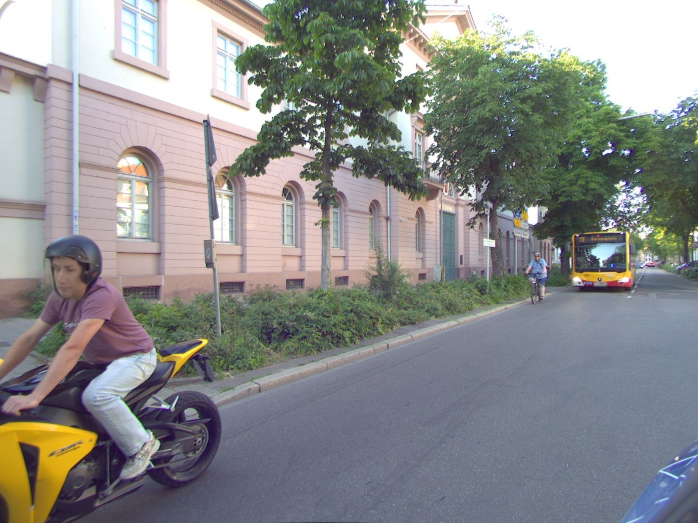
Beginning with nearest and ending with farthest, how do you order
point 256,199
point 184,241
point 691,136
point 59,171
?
point 59,171, point 184,241, point 256,199, point 691,136

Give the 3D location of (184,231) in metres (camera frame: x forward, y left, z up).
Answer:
(12.29, 4.76, 0.83)

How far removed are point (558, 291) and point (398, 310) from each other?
14.0 m

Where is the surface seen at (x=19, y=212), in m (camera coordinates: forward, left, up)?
(9.21, 7.30, 1.05)

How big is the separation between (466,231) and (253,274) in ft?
68.0

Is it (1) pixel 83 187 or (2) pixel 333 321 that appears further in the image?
(1) pixel 83 187

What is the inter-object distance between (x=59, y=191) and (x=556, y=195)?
32.5 metres

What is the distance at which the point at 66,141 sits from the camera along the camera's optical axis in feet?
31.7

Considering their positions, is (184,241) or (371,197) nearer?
(184,241)

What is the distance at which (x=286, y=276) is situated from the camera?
51.7ft

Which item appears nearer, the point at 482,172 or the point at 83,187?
the point at 83,187

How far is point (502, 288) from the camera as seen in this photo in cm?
1725

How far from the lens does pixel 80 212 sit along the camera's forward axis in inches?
391

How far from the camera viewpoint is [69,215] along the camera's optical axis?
383 inches

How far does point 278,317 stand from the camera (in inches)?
285

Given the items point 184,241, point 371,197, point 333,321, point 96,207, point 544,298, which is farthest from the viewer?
point 371,197

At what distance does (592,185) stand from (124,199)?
92.1ft

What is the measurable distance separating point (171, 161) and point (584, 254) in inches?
860

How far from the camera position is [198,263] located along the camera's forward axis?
500 inches

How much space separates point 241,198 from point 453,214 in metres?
19.3

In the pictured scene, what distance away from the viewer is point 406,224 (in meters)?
22.8

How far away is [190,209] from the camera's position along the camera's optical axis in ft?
40.9

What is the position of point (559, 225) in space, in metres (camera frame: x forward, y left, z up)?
(33.81, -15.92, 2.59)
